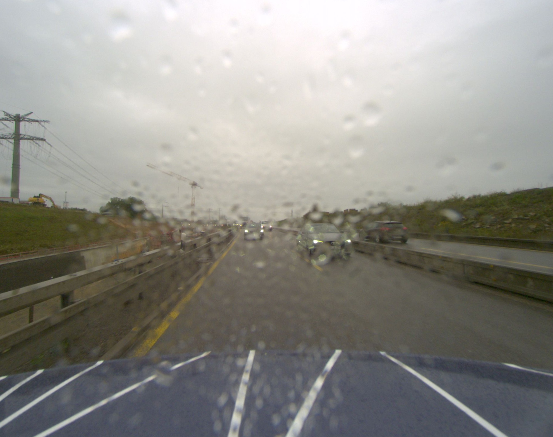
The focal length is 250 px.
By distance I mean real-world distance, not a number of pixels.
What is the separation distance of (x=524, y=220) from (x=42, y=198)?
100.0m

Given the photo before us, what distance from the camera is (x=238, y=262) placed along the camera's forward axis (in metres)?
10.4

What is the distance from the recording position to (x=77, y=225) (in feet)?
217

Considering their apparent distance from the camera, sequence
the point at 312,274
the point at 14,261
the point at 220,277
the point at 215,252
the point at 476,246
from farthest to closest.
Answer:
the point at 14,261
the point at 476,246
the point at 215,252
the point at 312,274
the point at 220,277

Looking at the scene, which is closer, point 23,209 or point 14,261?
point 14,261

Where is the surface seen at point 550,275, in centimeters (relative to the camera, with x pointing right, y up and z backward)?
(753, -161, -784)

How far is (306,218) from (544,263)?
69.9 meters

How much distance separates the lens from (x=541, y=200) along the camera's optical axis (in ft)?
73.7

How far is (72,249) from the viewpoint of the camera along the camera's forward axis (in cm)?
5085

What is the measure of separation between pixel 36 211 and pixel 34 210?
0.53 metres

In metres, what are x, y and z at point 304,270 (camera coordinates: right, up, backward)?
(0.86, -1.77, -8.70)

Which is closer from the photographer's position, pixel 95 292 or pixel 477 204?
pixel 95 292

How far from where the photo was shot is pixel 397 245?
14.7 meters

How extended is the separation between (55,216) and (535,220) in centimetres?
8775

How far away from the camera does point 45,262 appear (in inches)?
1712

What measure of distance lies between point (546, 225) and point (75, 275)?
70.3 metres

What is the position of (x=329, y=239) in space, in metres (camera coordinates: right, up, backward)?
(2.20, -0.90, -11.28)

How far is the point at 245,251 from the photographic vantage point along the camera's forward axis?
550 inches

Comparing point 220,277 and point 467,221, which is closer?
point 220,277

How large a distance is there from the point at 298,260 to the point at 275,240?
1200 cm

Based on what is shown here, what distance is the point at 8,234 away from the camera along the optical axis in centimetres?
4378

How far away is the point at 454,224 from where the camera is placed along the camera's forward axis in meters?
27.7

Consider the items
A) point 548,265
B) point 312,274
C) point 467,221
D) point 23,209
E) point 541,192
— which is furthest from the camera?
point 23,209
